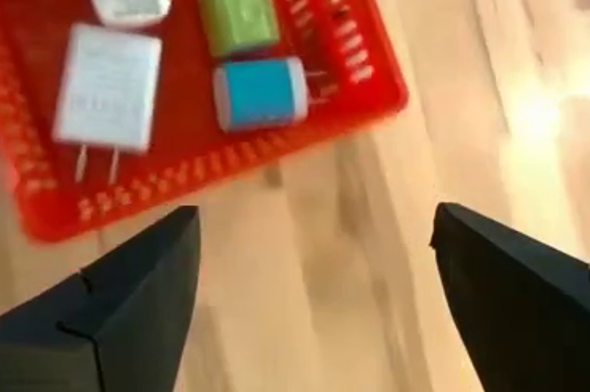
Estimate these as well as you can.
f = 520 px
Give the two-axis move, ignoring depth, that centers the gripper on the white charger @ 110,74. Give it in inches. Just the number. Use signs: + is right and down.
Answer:
(-3.1, -0.4)
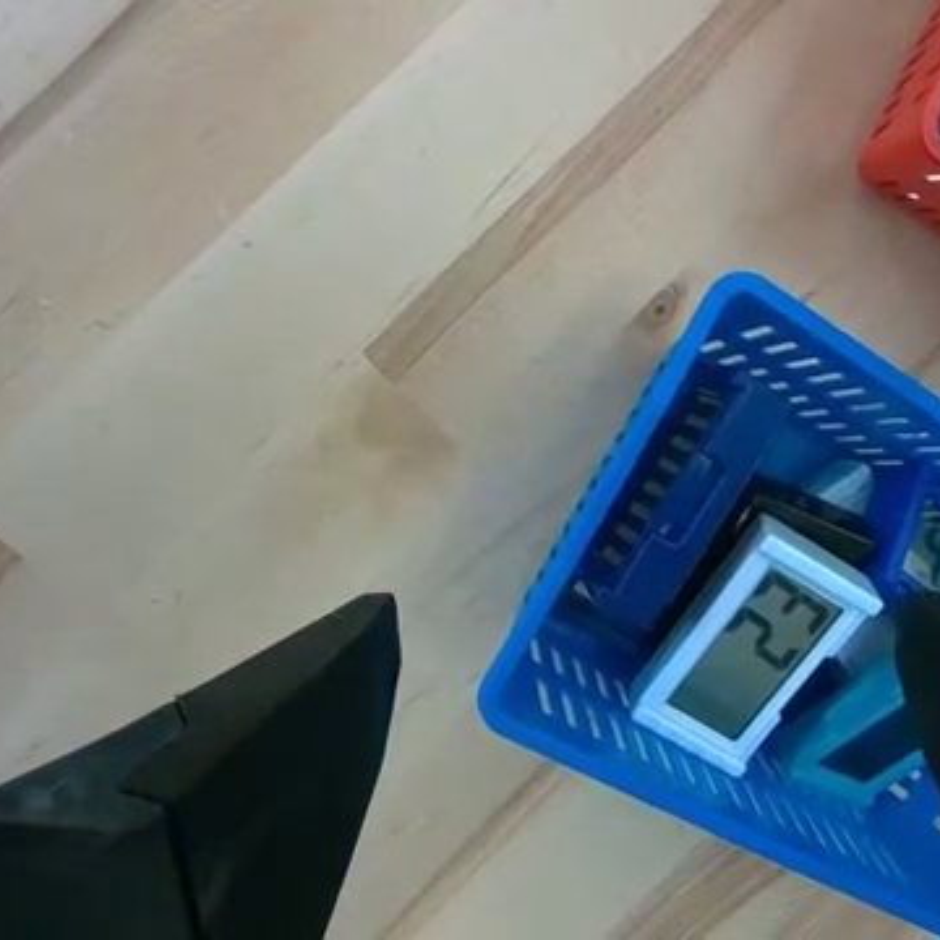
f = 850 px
Give the two-axis move, ignoring depth, that centers the gripper on the red basket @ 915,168. Give it in inches. Just the number. Count right and down as positive.
Answer:
(2.9, -2.2)
